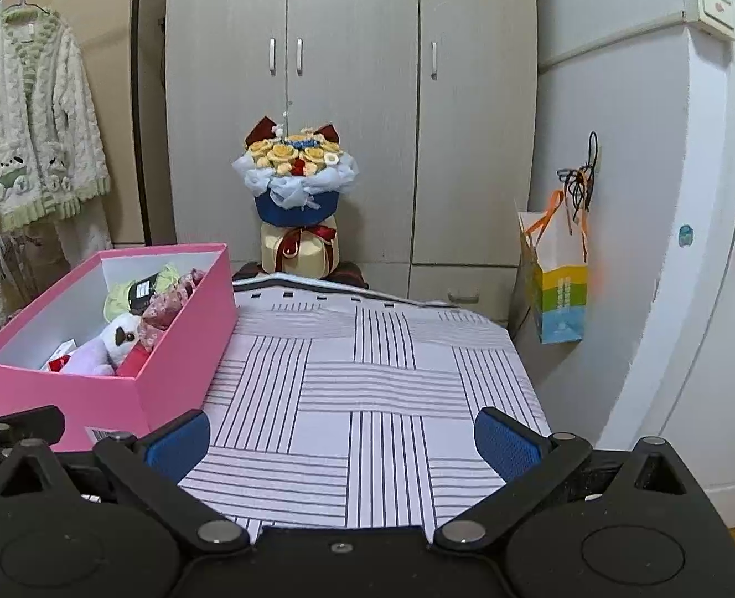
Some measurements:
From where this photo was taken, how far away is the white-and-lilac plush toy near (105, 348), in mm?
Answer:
367 mm
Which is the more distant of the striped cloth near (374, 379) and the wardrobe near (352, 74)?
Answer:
the wardrobe
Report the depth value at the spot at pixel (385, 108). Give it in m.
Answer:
1.021 m
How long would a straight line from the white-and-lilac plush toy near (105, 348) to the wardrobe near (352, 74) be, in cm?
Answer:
91.8 cm
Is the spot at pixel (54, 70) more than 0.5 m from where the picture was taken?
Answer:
yes
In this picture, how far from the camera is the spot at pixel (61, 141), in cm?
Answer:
90.9 cm
